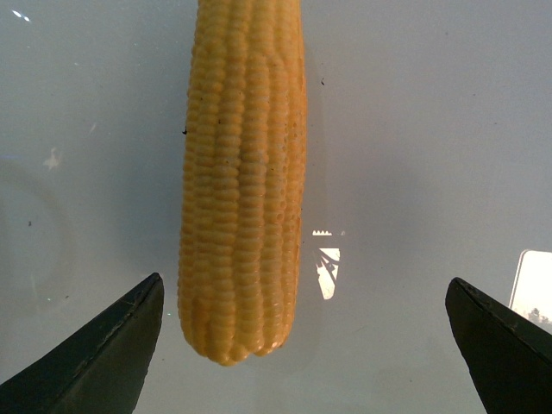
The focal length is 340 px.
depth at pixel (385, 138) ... 0.165 m.
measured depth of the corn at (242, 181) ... 0.114 m.
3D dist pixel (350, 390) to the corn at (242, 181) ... 0.134 m.
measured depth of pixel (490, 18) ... 0.159 m.
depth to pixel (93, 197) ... 0.172 m.
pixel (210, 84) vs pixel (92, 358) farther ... Pixel (210, 84).
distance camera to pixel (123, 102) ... 0.166 m.
